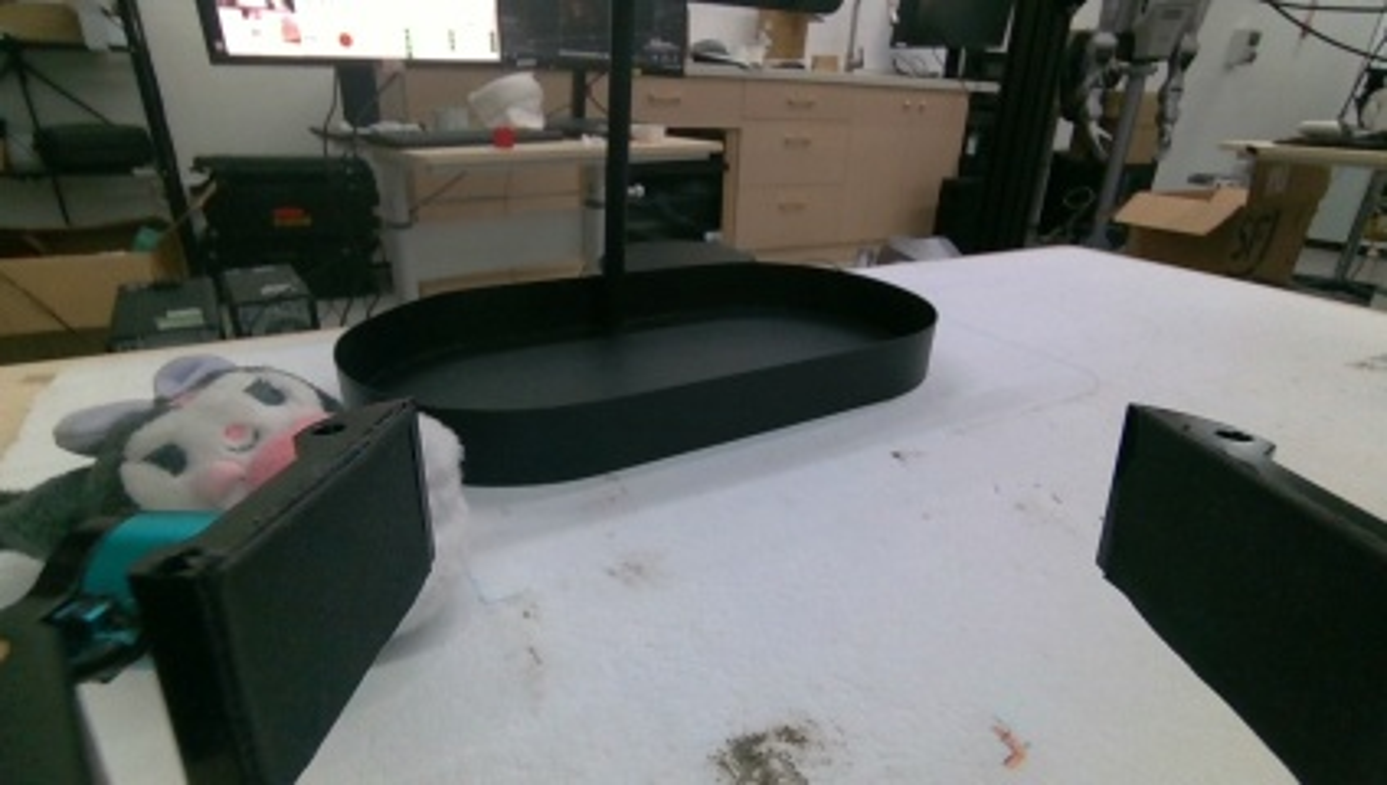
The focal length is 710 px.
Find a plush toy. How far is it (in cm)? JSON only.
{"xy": [191, 449], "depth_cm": 17.3}
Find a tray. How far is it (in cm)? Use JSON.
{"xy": [600, 374], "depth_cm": 35.1}
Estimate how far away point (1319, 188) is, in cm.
206.6
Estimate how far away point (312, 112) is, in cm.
272.0
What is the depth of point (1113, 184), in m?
3.245
